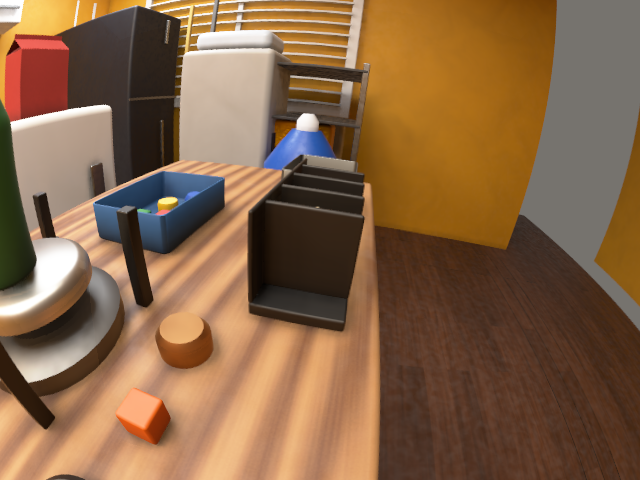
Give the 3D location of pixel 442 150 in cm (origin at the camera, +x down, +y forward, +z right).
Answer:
(-79.7, 240.2, 109.0)

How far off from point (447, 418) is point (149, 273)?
1244 mm

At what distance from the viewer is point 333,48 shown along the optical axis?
2.157 meters

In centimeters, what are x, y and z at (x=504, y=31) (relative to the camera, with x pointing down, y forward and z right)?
(-185.4, 180.9, 164.1)

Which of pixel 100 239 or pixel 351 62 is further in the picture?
pixel 351 62

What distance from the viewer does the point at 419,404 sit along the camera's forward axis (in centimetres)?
108.6

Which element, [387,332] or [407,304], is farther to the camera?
[407,304]

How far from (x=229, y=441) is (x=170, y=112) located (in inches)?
114.40

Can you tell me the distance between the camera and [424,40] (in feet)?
6.583

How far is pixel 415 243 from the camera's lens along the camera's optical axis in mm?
2545

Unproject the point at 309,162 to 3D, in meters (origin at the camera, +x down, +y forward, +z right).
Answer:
(-0.186, 0.695, -0.025)

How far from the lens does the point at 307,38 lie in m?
2.142

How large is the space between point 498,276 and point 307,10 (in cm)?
276.2

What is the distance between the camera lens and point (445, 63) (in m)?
2.064

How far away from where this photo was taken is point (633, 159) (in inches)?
81.40

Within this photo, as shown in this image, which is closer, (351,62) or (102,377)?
(102,377)

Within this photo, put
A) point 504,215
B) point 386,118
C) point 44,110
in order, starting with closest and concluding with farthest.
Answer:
point 44,110
point 386,118
point 504,215

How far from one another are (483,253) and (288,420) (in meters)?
2.831

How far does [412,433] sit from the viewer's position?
0.955 meters

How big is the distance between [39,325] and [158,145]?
267.1cm

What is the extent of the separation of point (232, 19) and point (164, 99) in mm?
971

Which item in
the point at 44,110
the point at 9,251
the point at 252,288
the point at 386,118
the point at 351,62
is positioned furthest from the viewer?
the point at 386,118

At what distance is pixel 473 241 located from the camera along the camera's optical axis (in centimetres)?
271.8
